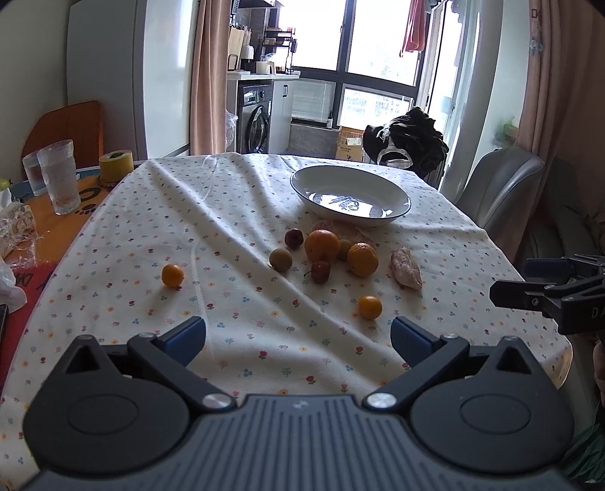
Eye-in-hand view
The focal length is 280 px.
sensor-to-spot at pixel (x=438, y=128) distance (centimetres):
167.0
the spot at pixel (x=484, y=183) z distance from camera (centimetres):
114.9
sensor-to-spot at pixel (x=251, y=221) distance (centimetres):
41.2
